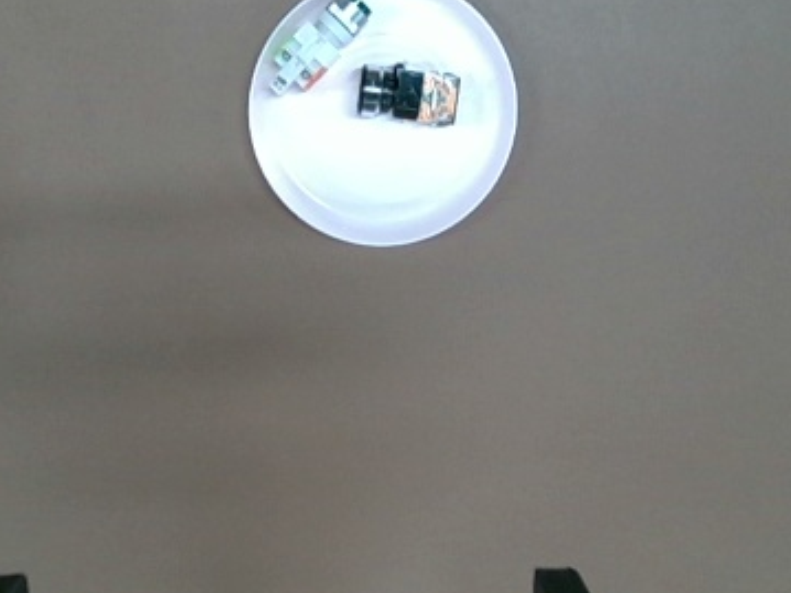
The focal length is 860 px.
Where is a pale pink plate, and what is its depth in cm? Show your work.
Location: (384, 199)
Endpoints: (247, 110), (516, 110)
Apparent span = 516 − 247 = 269 px
True span ≈ 18.6 cm
Depth = focal length × true span / apparent span = 860 × 18.6 / 269 = 59.5 cm
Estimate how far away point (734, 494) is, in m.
0.654
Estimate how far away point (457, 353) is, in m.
0.639
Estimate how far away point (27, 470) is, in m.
0.675
